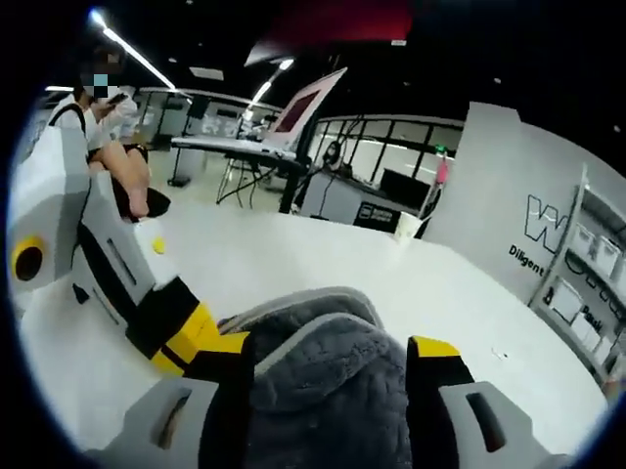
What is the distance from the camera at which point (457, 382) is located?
50mm

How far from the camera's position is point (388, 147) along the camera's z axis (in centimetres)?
399.7

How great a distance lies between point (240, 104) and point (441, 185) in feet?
19.11

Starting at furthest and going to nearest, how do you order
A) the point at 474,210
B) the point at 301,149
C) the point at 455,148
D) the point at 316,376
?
the point at 455,148, the point at 474,210, the point at 301,149, the point at 316,376

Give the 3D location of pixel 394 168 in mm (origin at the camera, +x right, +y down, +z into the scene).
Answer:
(1395, -1542, 3866)

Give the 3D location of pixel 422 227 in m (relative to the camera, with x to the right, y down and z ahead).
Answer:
(1.269, -0.223, 2.533)

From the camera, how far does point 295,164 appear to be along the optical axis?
18.33 inches

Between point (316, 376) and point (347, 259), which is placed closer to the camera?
point (316, 376)

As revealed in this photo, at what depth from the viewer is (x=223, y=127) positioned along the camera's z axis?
4718 millimetres

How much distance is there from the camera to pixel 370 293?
0.892 ft

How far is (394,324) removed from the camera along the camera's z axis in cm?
22.3

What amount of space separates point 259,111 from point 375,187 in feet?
14.76

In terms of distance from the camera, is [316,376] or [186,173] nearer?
[316,376]

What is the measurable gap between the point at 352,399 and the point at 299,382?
0.04 metres

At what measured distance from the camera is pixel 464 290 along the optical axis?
1.342 feet

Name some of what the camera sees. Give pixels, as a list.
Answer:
- towel (328,391)

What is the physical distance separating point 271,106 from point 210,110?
1.83 m

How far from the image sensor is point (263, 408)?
0.291 feet
